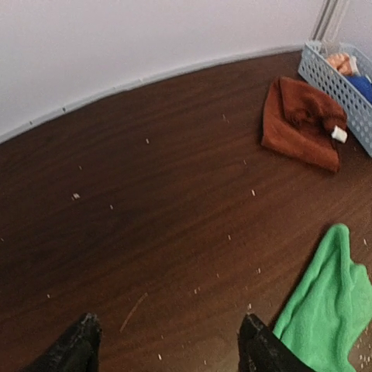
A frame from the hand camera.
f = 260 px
**Is the gap between the fingertips and the rust-red towel near <299, 122> smaller than 800 millimetres? (yes/no)**
Yes.

**Is the gap between the fingertips and the green towel near <329, 315> smaller than 120 millimetres? (yes/no)**
No.

